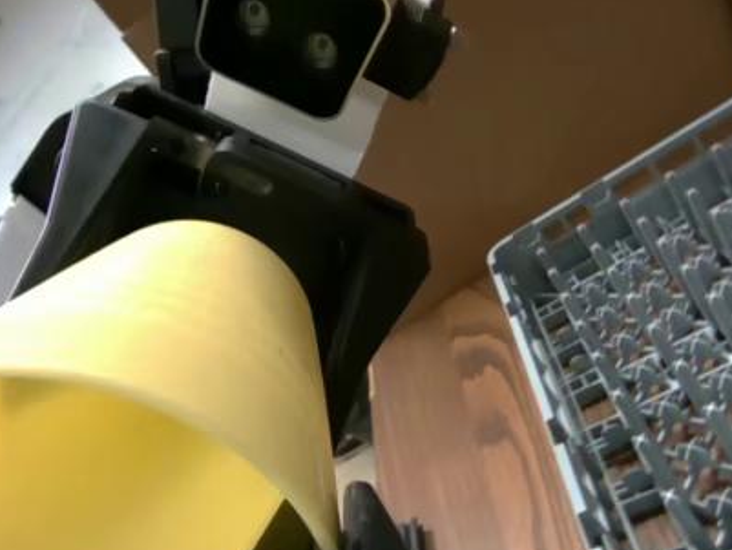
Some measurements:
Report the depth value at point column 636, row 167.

28.4 inches

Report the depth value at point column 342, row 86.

6.5 inches

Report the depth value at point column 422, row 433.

30.0 inches

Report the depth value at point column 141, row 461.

4.8 inches

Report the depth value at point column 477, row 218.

36.8 inches

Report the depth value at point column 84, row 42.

91.8 inches

